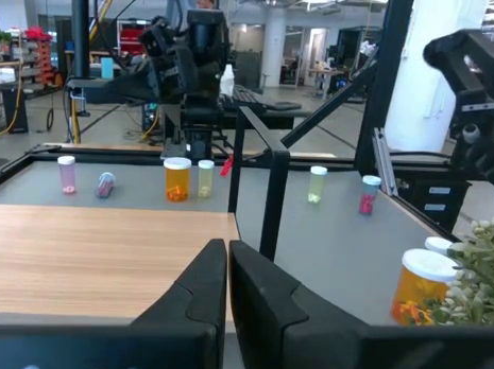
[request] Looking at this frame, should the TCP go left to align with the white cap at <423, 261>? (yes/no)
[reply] No.
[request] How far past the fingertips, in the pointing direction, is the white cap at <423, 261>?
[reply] 17.7 centimeters.
